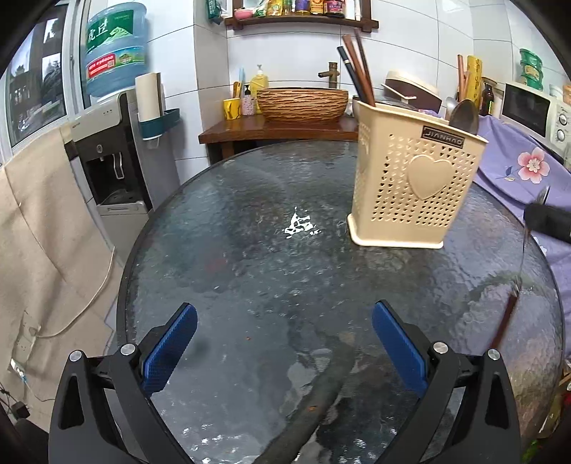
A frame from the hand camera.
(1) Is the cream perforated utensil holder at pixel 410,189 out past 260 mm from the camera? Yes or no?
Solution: No.
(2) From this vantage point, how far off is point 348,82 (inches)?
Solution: 36.0 in.
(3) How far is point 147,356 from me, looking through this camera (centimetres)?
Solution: 6.3 cm.
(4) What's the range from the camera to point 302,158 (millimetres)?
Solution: 473 mm.
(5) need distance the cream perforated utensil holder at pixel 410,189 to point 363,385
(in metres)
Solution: 0.185 m.
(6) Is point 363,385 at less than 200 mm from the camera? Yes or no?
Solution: Yes.
